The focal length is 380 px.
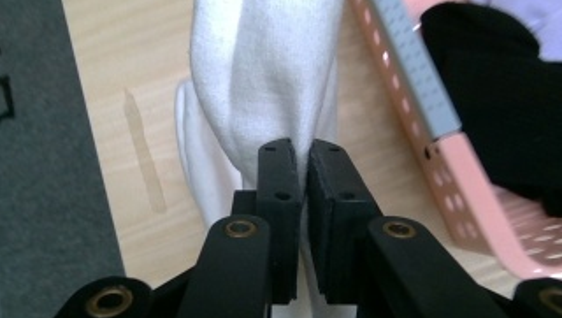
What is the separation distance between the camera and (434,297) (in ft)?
0.19

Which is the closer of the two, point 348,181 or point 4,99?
point 348,181

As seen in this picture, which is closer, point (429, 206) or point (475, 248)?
point (475, 248)

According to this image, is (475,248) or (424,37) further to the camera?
(424,37)

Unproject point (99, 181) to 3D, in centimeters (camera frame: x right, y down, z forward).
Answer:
(-44.9, 5.7, 92.9)

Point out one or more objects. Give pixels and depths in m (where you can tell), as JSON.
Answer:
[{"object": "pink basket", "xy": [464, 199], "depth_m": 0.152}, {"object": "white sock", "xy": [267, 58]}]

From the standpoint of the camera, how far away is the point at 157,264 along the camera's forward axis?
0.784ft

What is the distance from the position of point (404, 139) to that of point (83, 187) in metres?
0.90

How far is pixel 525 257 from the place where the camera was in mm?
144

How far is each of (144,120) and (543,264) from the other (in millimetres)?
234

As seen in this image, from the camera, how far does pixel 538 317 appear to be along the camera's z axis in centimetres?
5.8

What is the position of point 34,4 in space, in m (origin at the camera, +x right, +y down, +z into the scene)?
(-0.676, -0.423, 1.039)

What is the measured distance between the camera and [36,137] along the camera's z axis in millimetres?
964

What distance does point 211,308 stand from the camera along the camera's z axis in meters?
0.06

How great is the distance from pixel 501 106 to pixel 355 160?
8.7cm

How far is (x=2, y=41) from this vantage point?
1.03 metres

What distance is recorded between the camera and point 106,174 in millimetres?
253

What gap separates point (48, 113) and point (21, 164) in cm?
14.5
